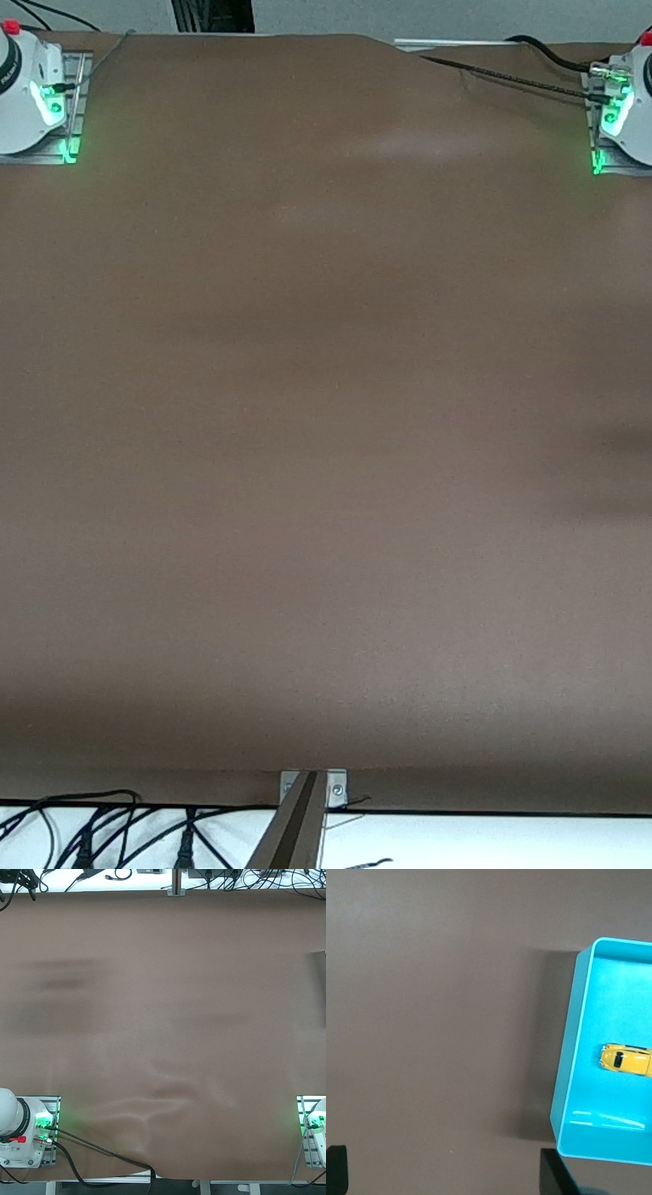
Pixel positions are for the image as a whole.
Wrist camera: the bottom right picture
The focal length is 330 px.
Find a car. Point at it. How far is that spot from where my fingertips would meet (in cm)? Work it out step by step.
Where the fingertips would meet: at (446, 1155), depth ≈ 16.4 cm
Car: at (631, 1060), depth ≈ 53.5 cm
Ahead = object depth - fingertip depth = 53.5 - 16.4 = 37.1 cm
Right of the fingertips ≈ 27.7 cm
Down from the fingertips ≈ -2.0 cm
Straight-line distance = sqrt(ahead^2 + right^2 + down^2) = sqrt(37.1^2 + 27.7^2 + (-2.0)^2) = 46.3 cm
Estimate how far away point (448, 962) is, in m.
0.55
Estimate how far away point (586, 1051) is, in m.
0.56
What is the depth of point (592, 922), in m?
0.53
